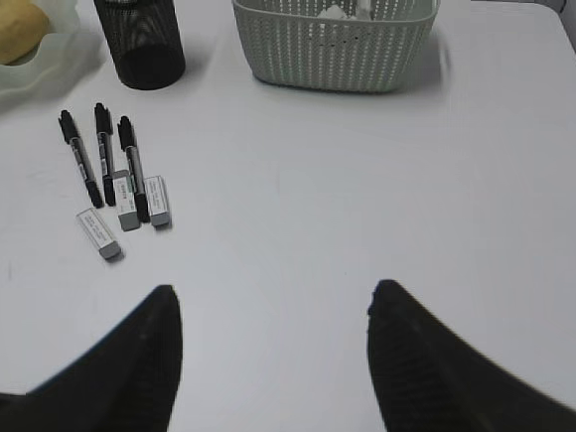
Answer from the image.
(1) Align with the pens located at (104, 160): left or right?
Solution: Left.
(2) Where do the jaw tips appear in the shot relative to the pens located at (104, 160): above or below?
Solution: Below.
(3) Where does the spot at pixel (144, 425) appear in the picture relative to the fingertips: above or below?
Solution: Below.
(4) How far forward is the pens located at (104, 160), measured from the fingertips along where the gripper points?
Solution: 13.5in.
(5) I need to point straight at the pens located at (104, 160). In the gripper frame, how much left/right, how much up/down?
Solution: Left 6.1in; down 2.5in.
